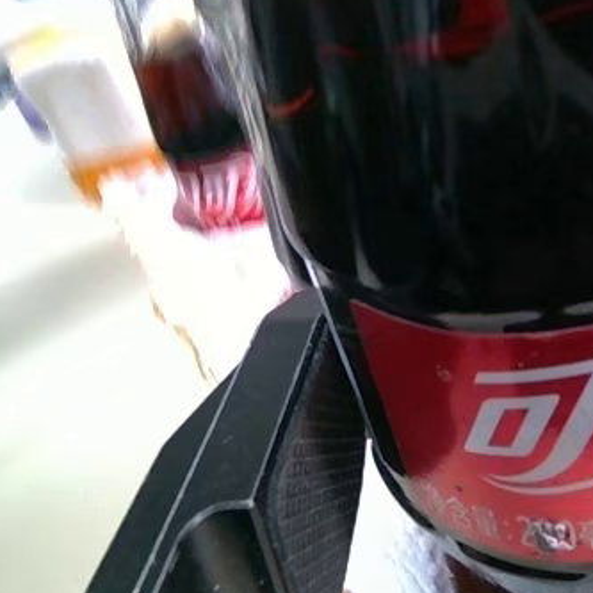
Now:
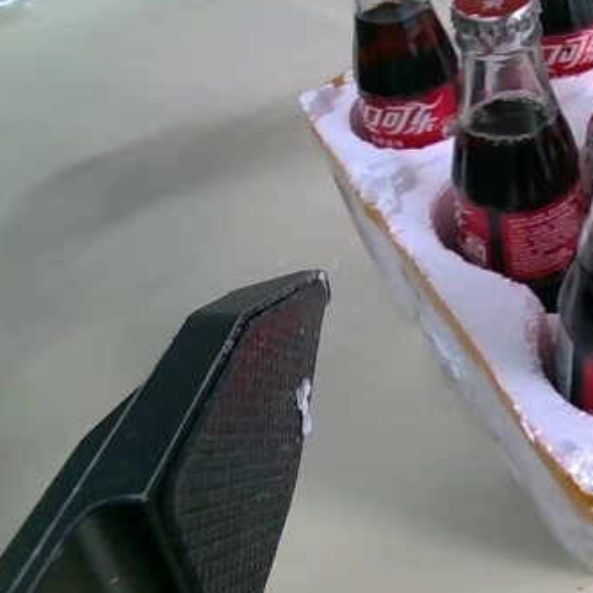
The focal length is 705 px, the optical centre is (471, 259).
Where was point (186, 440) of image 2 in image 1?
on the gripper
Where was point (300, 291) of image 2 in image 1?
on the gripper
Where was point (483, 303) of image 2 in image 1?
hidden
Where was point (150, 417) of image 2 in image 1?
on the gripper
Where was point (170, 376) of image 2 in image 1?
on the gripper
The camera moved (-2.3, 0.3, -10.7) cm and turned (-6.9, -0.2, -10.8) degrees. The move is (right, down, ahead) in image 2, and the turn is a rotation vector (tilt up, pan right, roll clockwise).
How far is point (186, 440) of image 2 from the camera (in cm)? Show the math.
Same point in image 1: it moves with the camera, so can't triangulate
Depth by eye: about 6.2 cm
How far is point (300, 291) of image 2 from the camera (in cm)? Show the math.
Same point in image 1: it moves with the camera, so can't triangulate
Depth by eye: about 8.7 cm
